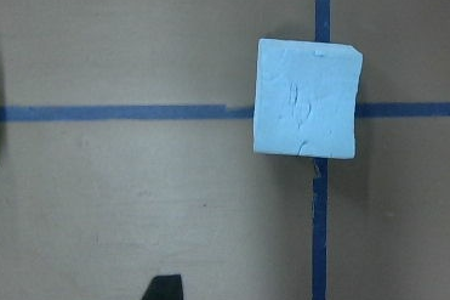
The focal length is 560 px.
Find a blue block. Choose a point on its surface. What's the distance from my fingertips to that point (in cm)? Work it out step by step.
Where the fingertips would meet: at (351, 284), depth ≈ 16.0 cm
Blue block: at (306, 79), depth ≈ 31.6 cm
Ahead = object depth - fingertip depth = 31.6 - 16.0 = 15.6 cm
Right of the fingertips ≈ -1.3 cm
Down from the fingertips ≈ -5.9 cm
Distance = √(ahead² + right² + down²) = √(15.6² + (-1.3)² + (-5.9)²) = 16.7 cm
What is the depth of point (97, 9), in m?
0.360
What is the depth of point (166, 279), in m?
0.143
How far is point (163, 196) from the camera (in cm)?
38.2
